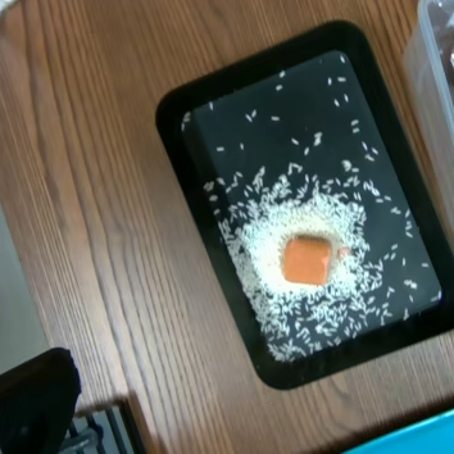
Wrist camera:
The black tray near 335,37 or the orange cube near 307,257: which is more compact in the real world?
=> the orange cube
Say right or left: which way should the black tray near 335,37 move to be centred horizontally in this photo?
=> left
For the orange cube near 307,257 to end up horizontally centred in the image, which way sideways does it need to move?
=> left
with the orange cube near 307,257 as reference, is the black tray near 335,37 up or down in the image
=> up
